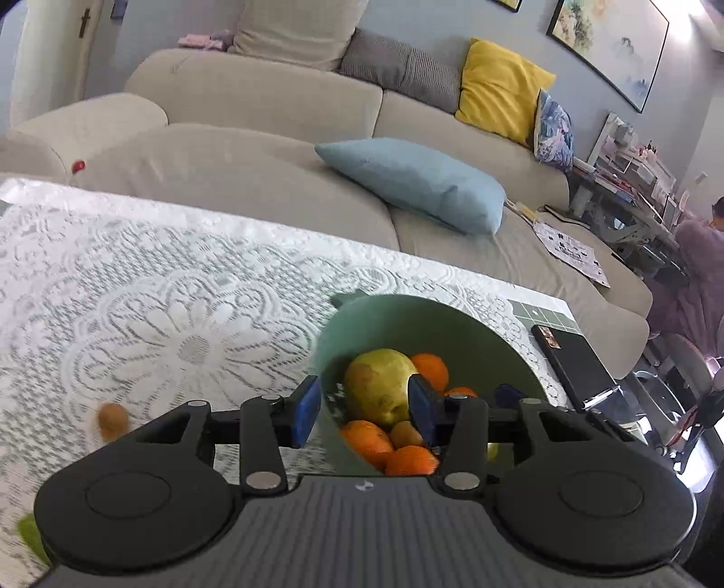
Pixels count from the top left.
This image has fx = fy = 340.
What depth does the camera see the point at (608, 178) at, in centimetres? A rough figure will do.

About 113 centimetres.

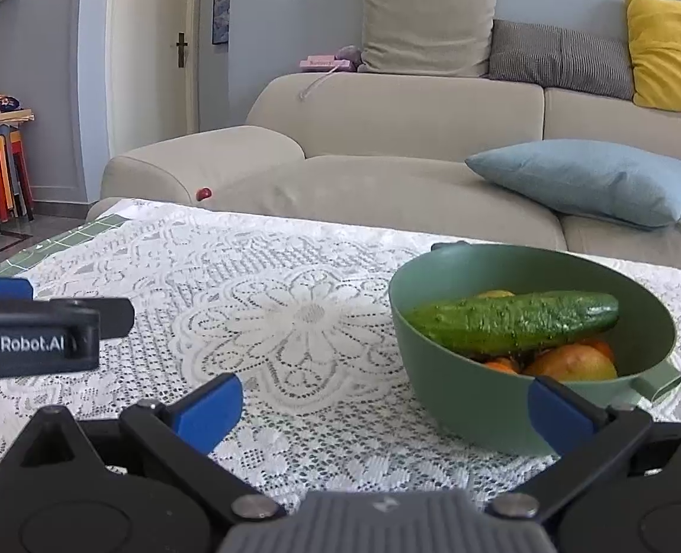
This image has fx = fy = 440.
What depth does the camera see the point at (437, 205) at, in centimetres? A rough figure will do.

About 77 centimetres.

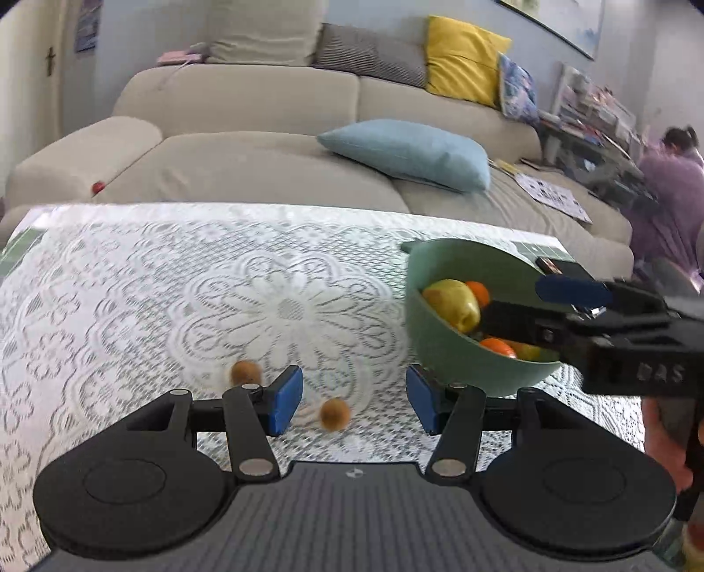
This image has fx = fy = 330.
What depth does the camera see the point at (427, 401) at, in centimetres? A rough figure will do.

About 11 centimetres.

